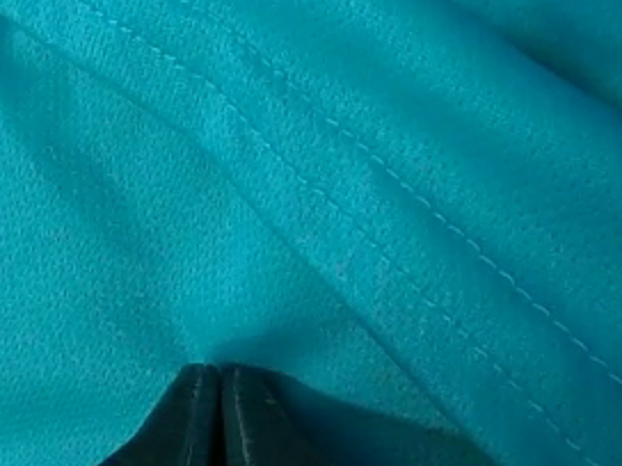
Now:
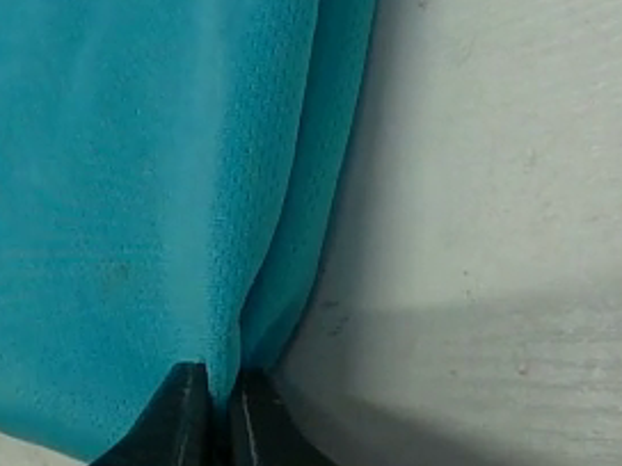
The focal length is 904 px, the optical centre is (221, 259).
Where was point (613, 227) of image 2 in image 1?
out of view
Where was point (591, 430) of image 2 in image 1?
out of view
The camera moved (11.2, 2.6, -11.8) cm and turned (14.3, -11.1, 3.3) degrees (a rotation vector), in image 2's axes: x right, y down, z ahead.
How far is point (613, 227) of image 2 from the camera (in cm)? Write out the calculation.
In image 1: out of view, so can't triangulate
Depth by eye ≈ 11.2 cm
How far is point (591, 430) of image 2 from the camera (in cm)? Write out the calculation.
In image 1: out of view, so can't triangulate
Depth by eye ≈ 11.1 cm
